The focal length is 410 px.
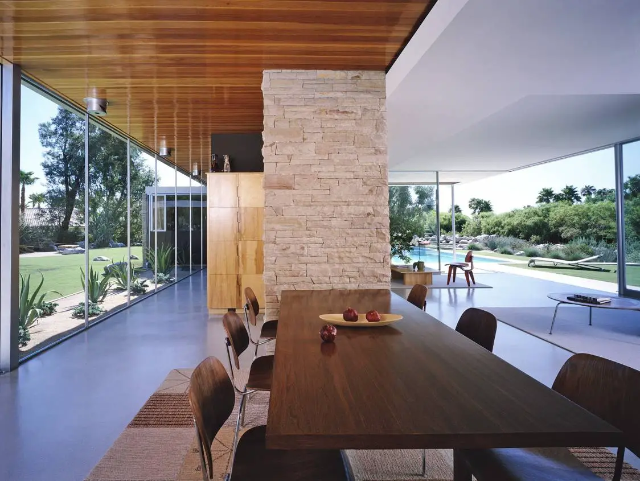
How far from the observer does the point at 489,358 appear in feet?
5.45

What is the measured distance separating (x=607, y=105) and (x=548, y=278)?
665 centimetres

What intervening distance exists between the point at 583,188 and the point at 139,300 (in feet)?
32.2

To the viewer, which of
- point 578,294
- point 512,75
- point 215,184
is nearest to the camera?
point 512,75

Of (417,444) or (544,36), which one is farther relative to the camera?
(544,36)

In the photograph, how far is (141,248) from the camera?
23.9ft

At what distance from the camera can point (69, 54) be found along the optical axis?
3715mm

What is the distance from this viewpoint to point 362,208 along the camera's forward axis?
4141 millimetres

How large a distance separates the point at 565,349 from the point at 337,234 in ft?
8.87

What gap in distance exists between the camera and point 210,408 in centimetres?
147

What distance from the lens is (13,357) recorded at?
3820mm

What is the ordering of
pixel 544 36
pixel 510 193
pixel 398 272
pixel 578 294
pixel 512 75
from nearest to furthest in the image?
pixel 544 36
pixel 512 75
pixel 578 294
pixel 398 272
pixel 510 193

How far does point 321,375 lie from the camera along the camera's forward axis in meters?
1.45

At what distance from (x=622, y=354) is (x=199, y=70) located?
5.13 m

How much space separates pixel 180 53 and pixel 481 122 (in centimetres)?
448

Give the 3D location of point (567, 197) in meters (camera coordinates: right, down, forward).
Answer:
(6.49, -1.12, 10.77)

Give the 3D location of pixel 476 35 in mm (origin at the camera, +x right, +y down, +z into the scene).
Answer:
(1200, -1573, 3148)

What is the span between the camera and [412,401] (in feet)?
4.03

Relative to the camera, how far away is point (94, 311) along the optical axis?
570 cm

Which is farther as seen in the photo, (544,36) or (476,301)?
(476,301)

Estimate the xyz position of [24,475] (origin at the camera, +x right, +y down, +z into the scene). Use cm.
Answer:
(-153, 122, 213)

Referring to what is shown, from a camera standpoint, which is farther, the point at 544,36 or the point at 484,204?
the point at 484,204

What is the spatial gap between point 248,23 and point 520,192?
40.8 ft
